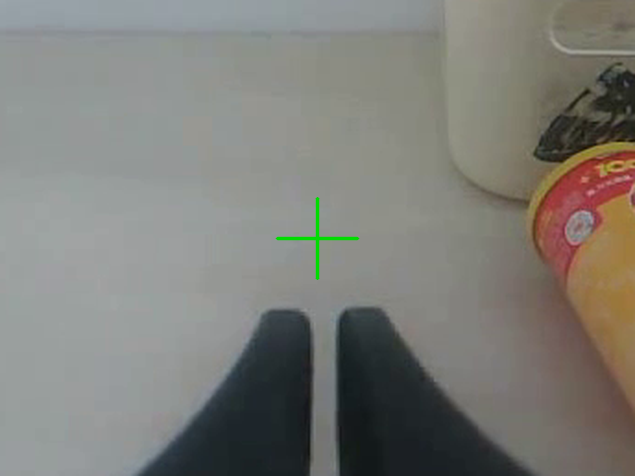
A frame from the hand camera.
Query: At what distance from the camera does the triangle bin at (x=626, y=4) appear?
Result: 41.2 centimeters
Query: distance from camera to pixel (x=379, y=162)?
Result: 51.5 centimeters
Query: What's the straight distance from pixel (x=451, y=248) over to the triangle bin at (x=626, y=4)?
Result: 14.0 centimeters
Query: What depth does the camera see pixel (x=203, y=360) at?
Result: 38.3 centimeters
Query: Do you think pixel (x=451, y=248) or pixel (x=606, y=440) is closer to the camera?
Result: pixel (x=606, y=440)
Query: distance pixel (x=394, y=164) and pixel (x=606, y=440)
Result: 21.5 centimeters
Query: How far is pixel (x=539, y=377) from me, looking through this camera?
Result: 36.9 centimeters
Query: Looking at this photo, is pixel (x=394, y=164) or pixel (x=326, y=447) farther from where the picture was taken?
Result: pixel (x=394, y=164)
